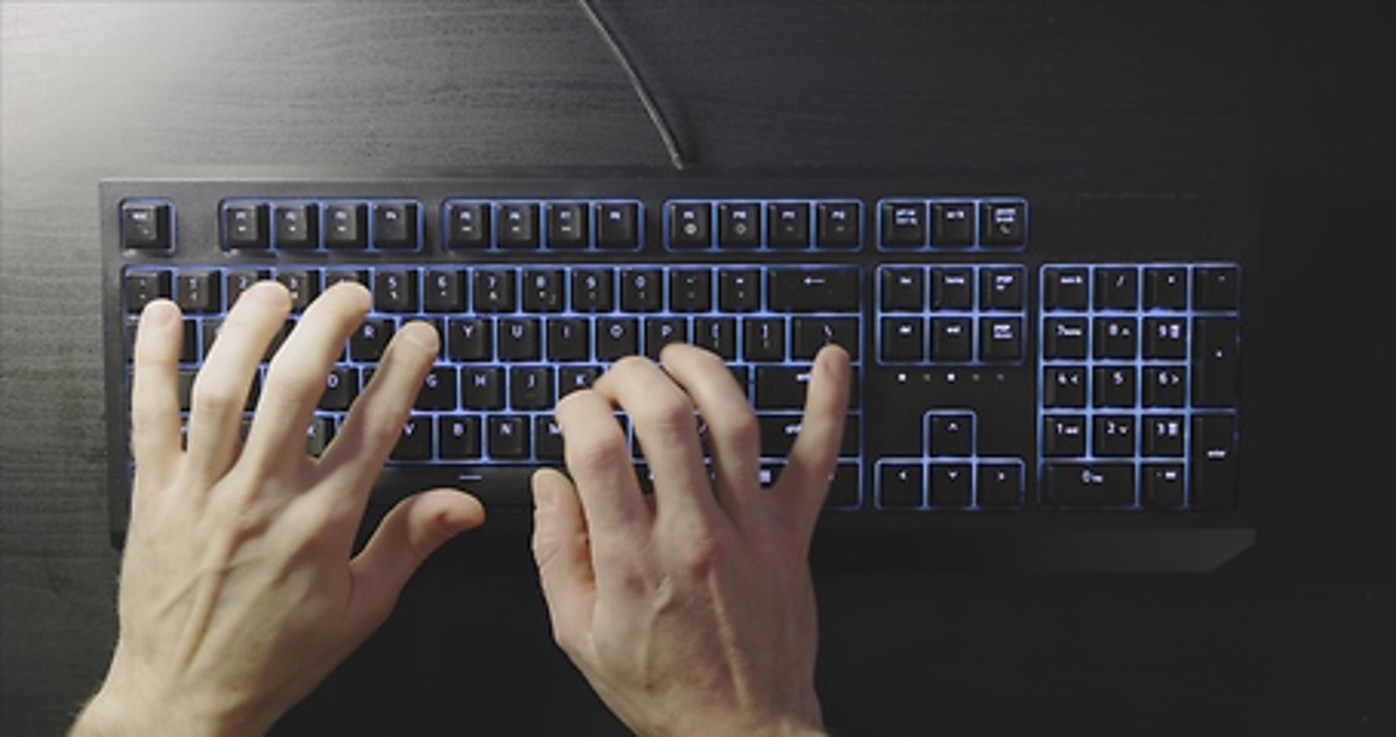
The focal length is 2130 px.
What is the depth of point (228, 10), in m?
0.863
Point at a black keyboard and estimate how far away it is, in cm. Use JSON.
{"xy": [912, 277], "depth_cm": 82.2}
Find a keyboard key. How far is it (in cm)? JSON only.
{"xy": [814, 290], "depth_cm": 82.3}
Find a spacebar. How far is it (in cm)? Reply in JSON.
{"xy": [464, 480], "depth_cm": 82.7}
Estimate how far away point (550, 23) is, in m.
0.864
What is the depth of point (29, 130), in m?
0.865
